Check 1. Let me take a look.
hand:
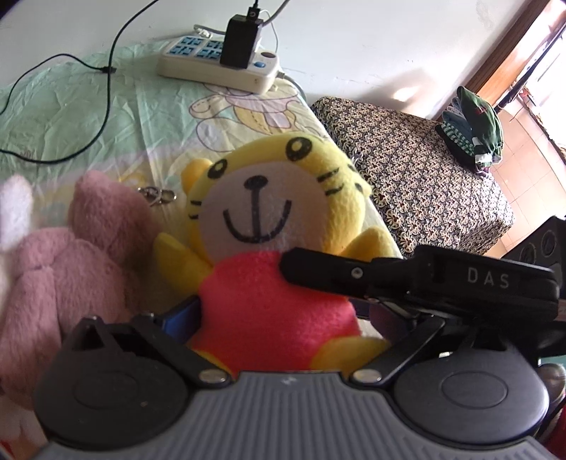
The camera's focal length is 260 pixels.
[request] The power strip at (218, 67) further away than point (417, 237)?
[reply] No.
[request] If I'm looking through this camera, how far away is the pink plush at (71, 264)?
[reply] Depth: 100mm.
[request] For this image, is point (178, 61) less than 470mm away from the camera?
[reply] Yes.
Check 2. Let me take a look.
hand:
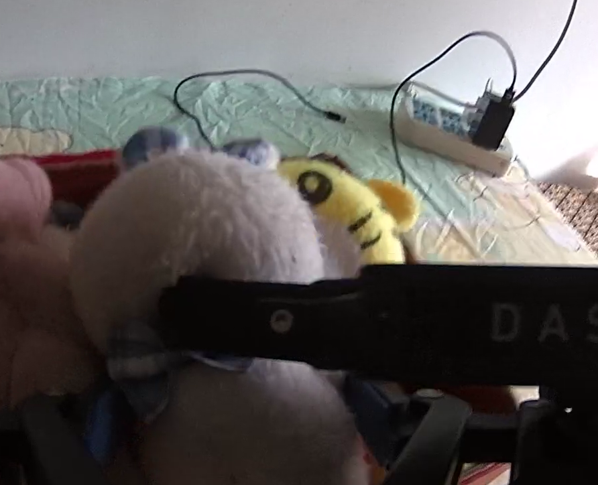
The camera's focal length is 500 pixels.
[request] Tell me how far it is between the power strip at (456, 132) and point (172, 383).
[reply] The distance is about 576mm.
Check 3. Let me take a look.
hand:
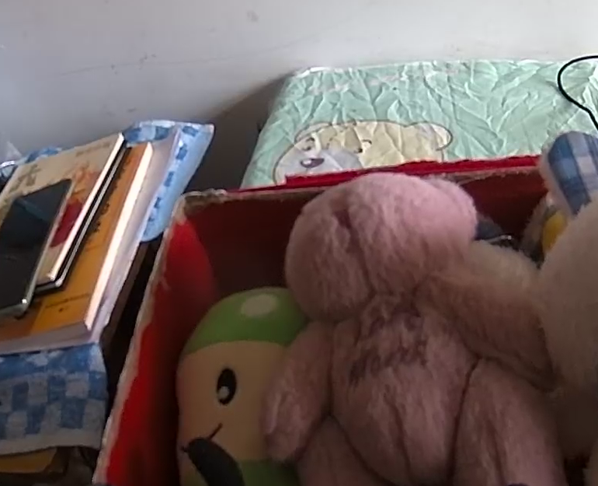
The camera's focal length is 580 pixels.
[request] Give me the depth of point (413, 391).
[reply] I'd say 155mm.
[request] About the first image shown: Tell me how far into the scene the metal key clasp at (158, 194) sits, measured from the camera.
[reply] The depth is 200mm.
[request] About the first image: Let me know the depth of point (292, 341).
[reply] 103mm.
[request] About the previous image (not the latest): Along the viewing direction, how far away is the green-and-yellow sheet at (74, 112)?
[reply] The depth is 488mm.
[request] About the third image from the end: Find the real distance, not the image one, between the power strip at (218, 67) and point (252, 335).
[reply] Close to 310mm.
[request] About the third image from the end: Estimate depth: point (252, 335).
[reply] I'd say 106mm.
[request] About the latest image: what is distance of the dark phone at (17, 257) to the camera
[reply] Depth: 450mm.
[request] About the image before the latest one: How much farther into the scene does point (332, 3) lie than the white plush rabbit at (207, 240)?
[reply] Approximately 500mm.
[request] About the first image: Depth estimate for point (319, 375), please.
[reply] Roughly 60mm.
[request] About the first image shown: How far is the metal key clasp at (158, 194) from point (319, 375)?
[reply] Best guess: 197mm.
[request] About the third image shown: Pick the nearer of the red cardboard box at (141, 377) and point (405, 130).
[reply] The red cardboard box at (141, 377) is closest.
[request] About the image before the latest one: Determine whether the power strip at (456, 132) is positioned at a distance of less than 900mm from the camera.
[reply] Yes.
